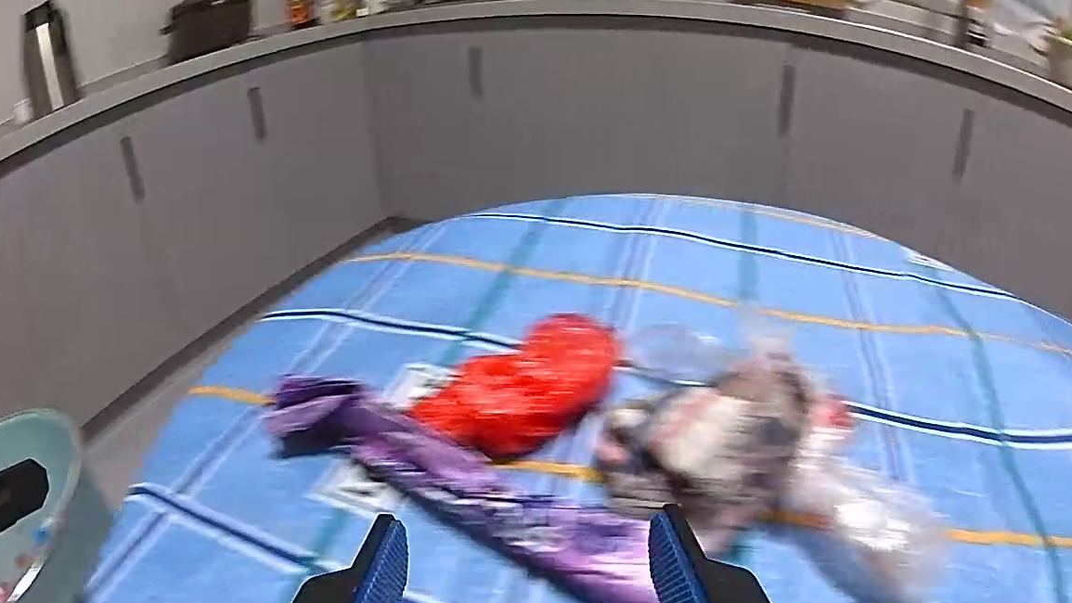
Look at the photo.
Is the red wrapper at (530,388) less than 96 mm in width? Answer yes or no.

Yes.

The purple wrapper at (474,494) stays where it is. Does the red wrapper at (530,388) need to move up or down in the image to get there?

Down.

